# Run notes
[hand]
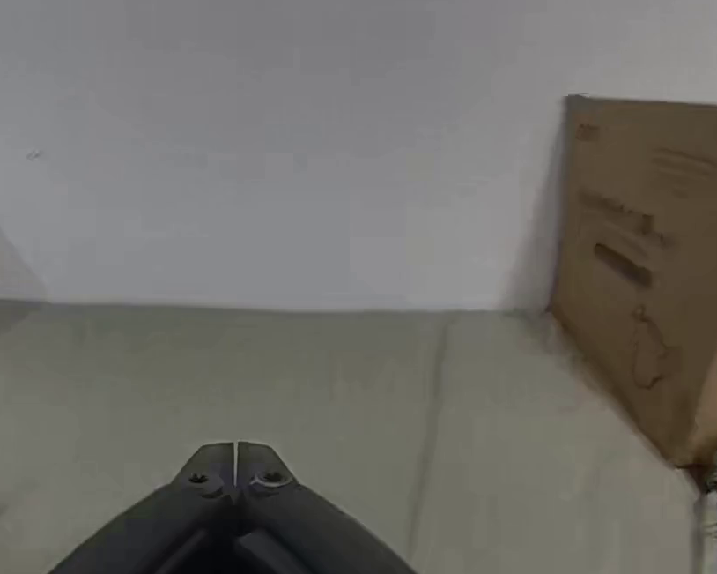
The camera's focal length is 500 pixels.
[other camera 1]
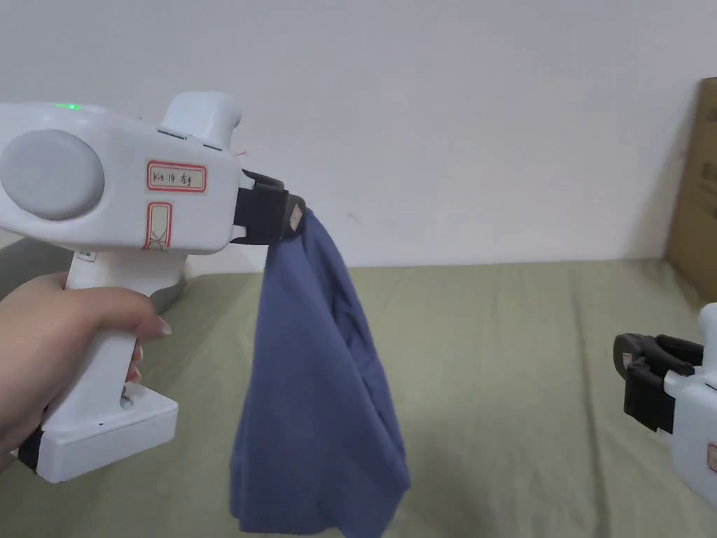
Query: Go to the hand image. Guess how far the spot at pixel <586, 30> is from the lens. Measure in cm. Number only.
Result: 97.3
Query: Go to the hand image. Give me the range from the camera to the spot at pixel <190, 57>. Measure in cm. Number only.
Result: 96.2
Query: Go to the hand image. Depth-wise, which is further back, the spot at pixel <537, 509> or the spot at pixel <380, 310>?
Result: spot at pixel <380, 310>
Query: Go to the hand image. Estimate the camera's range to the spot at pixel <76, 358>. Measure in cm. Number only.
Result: 87.6
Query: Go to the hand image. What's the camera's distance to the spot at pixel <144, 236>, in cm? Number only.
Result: 110.4
